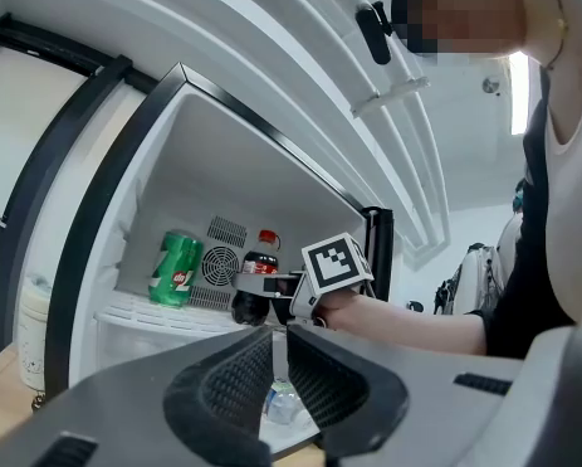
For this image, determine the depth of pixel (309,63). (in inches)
29.0 in.
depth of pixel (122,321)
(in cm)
12.7 cm.
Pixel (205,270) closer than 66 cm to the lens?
Yes.
